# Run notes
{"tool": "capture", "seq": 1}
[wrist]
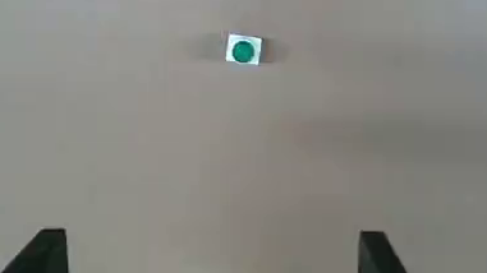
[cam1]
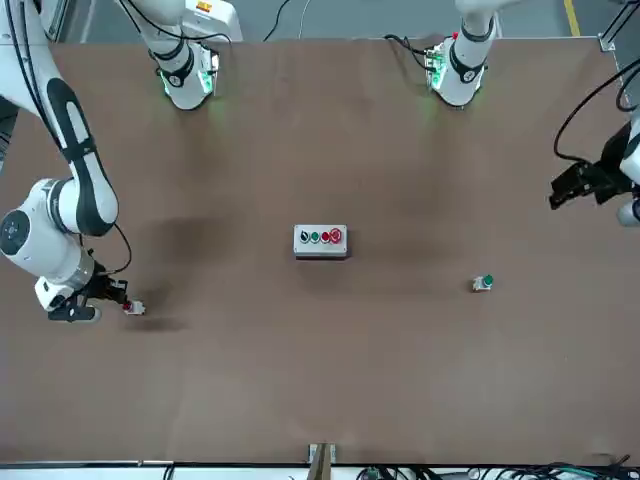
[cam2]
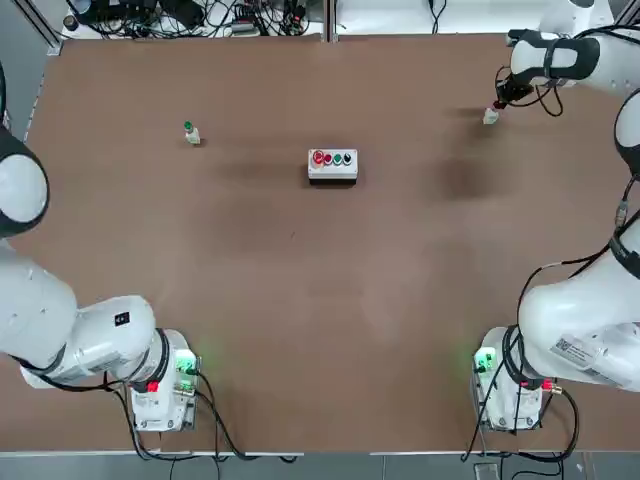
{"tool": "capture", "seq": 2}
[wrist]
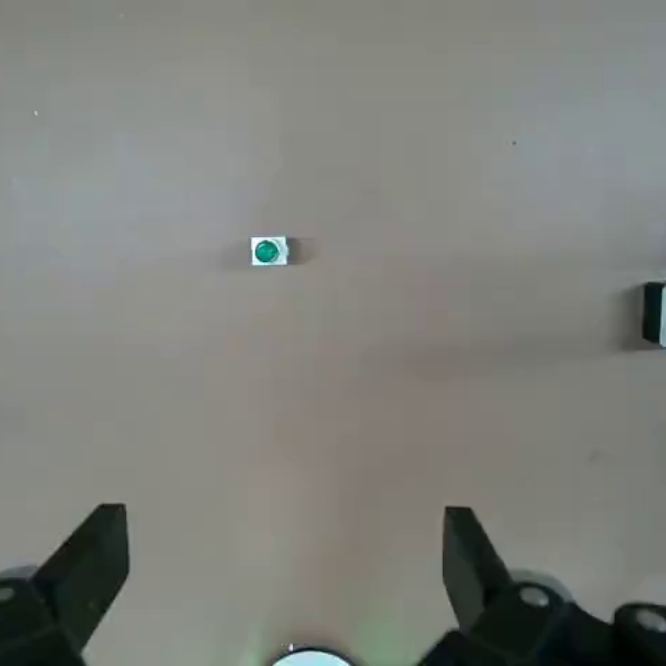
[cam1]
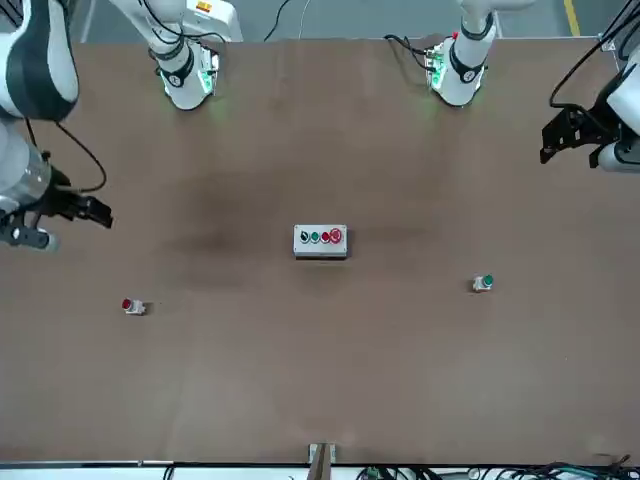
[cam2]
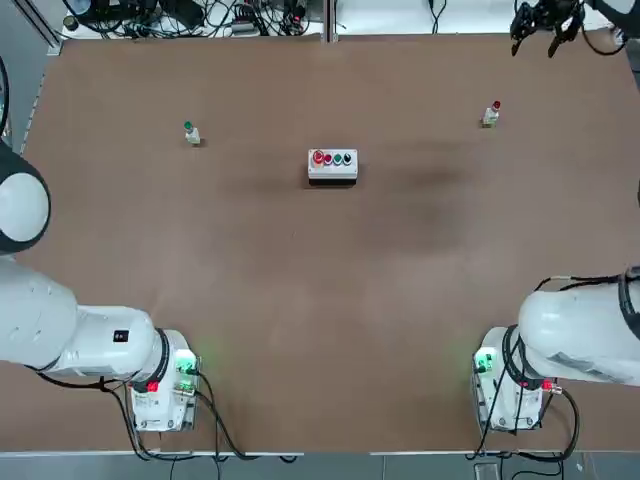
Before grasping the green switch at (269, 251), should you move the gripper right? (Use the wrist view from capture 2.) No
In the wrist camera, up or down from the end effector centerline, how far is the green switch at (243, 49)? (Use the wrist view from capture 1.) Up by 3.4 cm
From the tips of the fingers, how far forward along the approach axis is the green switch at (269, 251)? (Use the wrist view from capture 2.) 42.7 cm
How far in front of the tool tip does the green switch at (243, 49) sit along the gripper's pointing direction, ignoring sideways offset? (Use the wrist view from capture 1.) 38.8 cm
